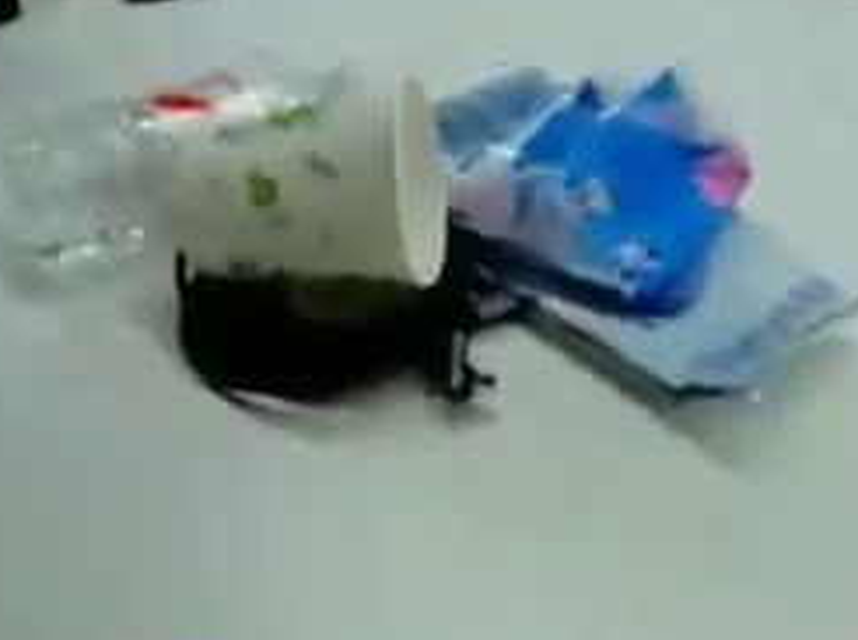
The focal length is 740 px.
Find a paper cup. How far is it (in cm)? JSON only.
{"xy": [323, 187], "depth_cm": 21.8}
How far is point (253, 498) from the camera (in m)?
0.211
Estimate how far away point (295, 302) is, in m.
0.255
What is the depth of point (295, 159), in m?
0.221
